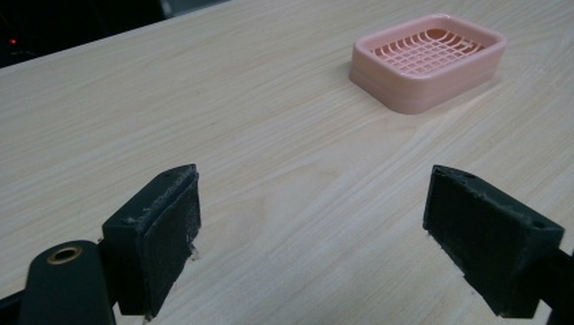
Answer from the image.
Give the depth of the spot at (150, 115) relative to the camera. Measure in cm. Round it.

27 cm

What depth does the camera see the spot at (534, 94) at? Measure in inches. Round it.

10 in

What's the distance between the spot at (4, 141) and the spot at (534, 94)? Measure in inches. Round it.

18 in

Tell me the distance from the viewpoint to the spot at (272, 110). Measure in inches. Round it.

10 in

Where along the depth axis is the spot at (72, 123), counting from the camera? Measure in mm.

268 mm

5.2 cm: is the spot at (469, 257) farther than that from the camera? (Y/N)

Y

